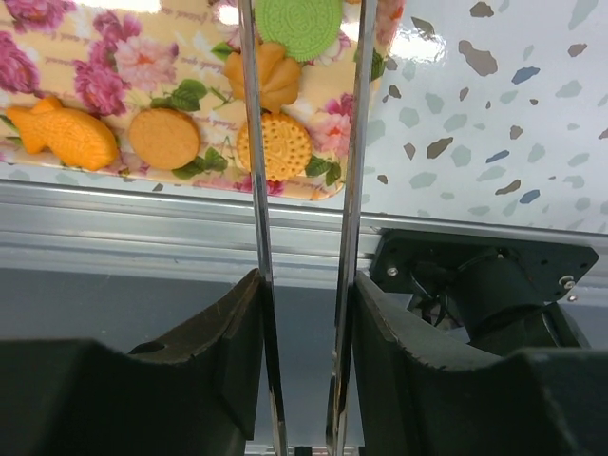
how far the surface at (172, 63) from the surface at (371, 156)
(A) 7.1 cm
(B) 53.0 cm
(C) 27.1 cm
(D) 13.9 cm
(D) 13.9 cm
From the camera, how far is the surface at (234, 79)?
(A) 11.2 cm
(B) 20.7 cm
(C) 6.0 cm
(B) 20.7 cm
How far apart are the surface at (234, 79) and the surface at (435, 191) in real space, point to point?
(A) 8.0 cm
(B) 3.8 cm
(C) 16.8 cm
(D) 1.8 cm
(C) 16.8 cm
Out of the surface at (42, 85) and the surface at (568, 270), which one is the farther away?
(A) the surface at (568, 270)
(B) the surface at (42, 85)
(A) the surface at (568, 270)
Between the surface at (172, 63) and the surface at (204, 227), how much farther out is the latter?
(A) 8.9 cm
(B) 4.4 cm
(A) 8.9 cm
